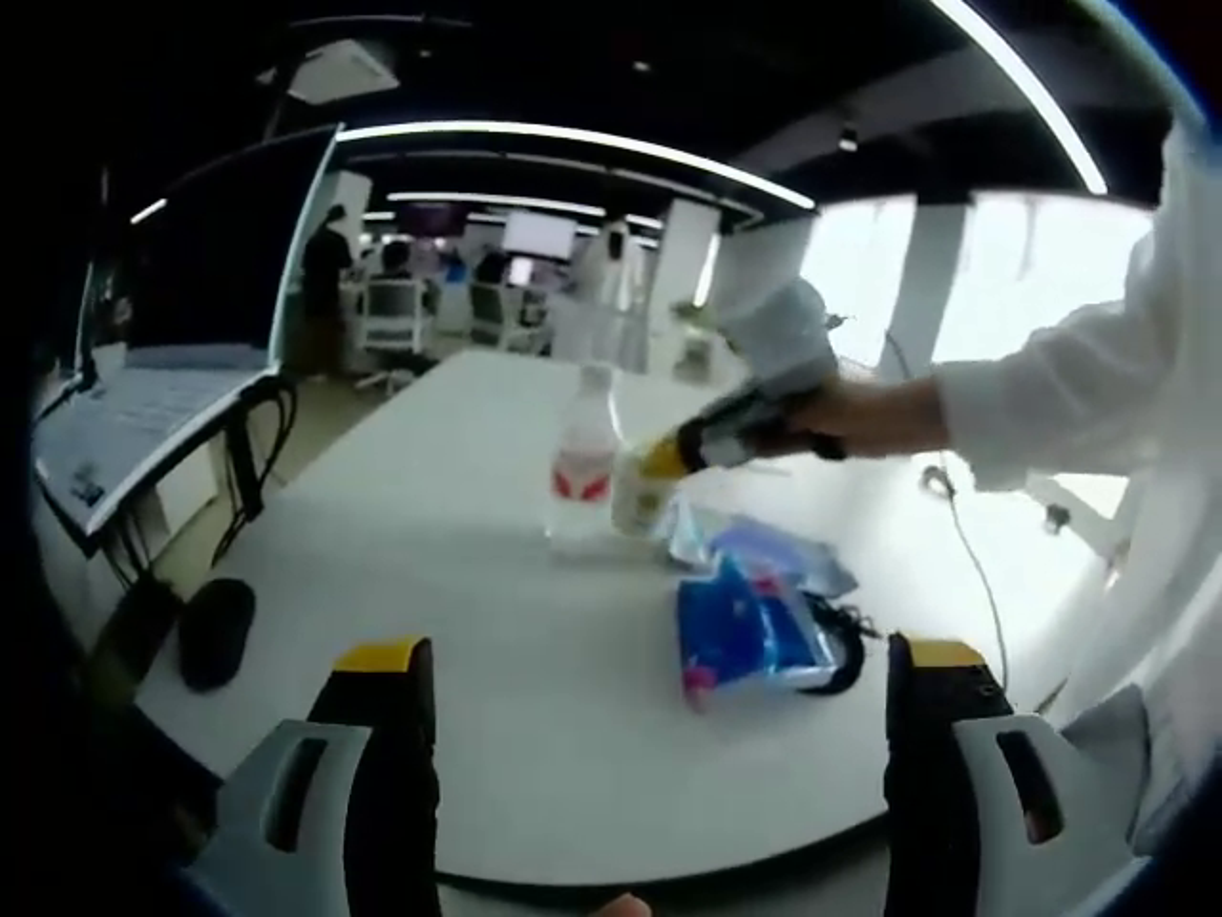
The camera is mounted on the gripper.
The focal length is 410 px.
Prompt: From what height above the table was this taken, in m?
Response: 0.239

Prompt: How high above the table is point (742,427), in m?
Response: 0.163

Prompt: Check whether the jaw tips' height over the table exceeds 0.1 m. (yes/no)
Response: yes

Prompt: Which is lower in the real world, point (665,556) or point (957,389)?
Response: point (665,556)

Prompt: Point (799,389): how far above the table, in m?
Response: 0.203

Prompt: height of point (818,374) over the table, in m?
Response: 0.218

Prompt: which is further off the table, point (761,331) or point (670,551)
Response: point (761,331)

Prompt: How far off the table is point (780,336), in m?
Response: 0.236

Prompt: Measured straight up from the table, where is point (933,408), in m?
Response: 0.228

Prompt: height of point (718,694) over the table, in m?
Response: 0.000

